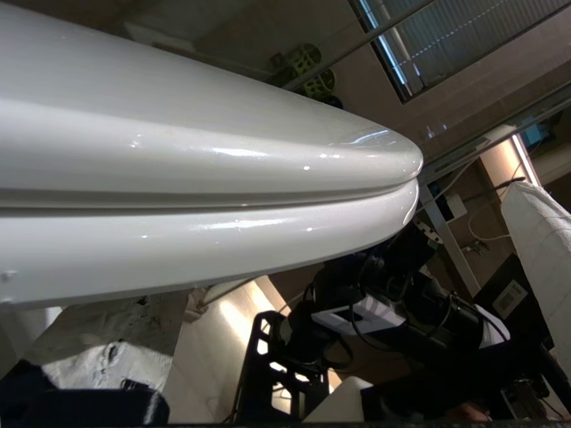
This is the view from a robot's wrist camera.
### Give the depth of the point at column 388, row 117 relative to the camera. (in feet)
5.0 feet.

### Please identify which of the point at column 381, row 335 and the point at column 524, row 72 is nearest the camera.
The point at column 381, row 335.

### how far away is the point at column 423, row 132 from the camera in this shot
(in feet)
4.9 feet.

